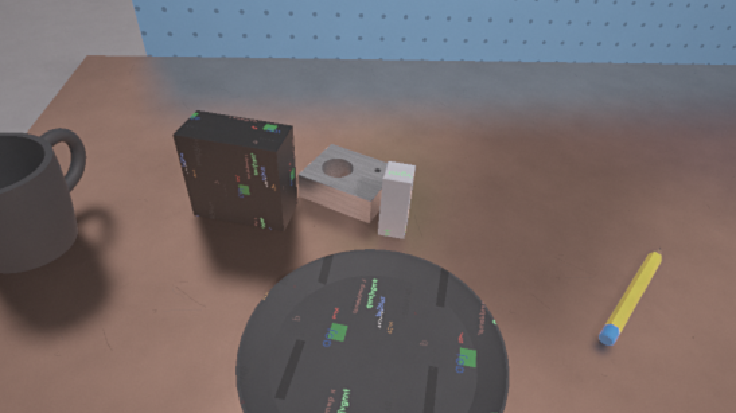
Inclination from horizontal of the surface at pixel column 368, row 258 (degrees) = 33
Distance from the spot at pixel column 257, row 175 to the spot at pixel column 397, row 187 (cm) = 10
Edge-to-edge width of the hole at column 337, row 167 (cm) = 3
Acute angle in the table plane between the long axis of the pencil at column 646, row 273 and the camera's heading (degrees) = 41
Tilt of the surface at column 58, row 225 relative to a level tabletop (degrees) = 83
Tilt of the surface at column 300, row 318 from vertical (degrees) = 90
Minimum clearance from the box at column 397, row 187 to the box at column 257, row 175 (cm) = 7
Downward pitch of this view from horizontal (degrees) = 41
